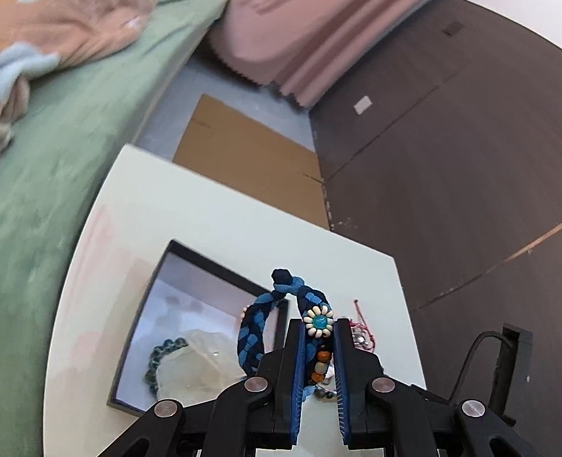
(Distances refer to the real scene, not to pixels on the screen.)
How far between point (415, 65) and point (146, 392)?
141.3 centimetres

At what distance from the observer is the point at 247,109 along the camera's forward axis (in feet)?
4.46

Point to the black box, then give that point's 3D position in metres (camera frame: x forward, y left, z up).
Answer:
(162, 296), at (0.216, 0.095, -0.052)

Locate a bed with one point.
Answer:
(52, 119)

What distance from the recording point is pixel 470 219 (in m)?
0.69

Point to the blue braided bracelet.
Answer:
(267, 325)

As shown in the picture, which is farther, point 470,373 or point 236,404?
point 470,373

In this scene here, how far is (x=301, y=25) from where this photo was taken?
1.19 metres

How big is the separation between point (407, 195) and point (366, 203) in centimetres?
19.0

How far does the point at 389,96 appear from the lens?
45.61 inches

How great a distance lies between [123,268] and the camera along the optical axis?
211 millimetres

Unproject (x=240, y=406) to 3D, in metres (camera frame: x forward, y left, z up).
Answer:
(0.064, 0.011, -0.044)

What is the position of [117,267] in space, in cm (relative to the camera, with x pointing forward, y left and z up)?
(20.8, 13.1, -2.8)

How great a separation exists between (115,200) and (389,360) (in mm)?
358

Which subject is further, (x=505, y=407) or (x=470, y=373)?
(x=470, y=373)

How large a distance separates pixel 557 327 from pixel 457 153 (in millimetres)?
597

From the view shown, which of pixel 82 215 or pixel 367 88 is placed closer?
pixel 82 215

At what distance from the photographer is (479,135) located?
2.385ft

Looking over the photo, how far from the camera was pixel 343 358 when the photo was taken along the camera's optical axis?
92 mm

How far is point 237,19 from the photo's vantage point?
112.8 cm
